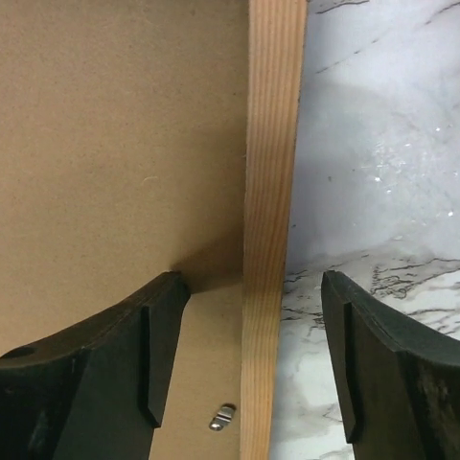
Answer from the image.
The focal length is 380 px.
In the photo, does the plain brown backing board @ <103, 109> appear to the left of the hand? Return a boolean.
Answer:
True
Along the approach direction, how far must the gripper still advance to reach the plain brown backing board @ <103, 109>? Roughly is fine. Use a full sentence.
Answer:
Depth-wise, along the approach, the plain brown backing board @ <103, 109> lies in front of the fingers by 3 centimeters.
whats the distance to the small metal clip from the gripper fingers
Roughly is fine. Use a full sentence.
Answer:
The Euclidean distance from the gripper fingertips to the small metal clip is 9 centimeters.
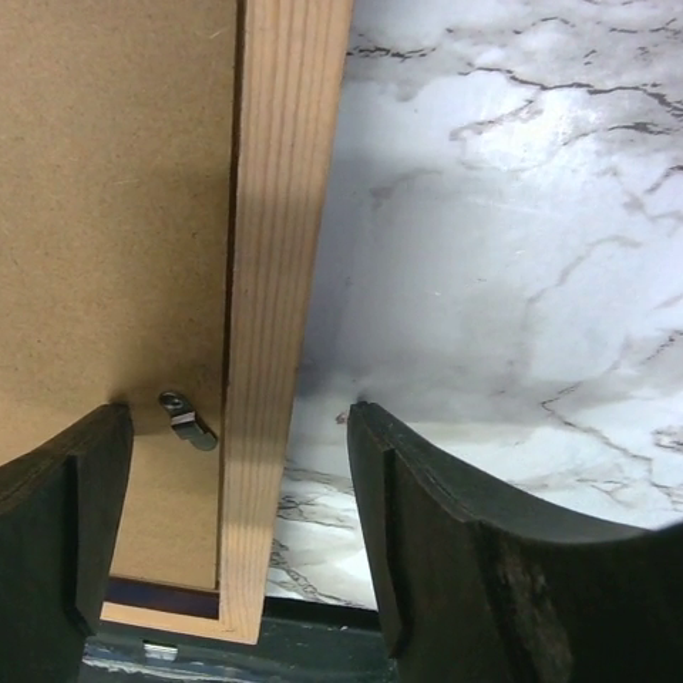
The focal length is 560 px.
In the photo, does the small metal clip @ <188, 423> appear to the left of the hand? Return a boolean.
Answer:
True
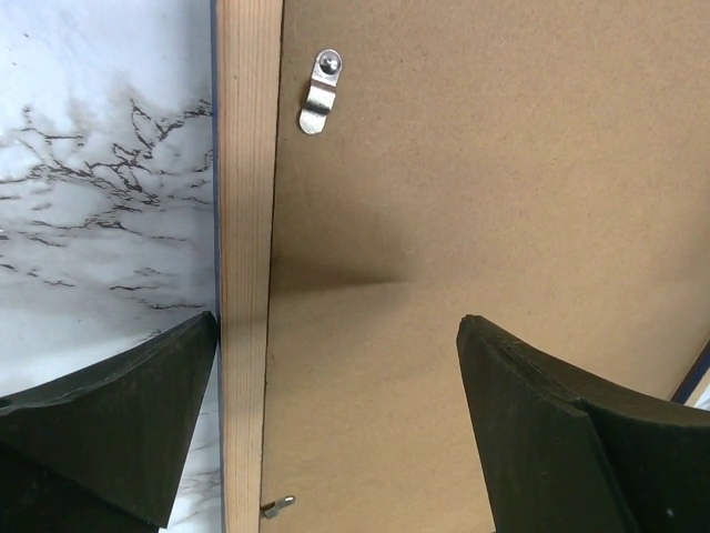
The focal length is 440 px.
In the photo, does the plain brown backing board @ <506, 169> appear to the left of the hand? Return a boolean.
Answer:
False
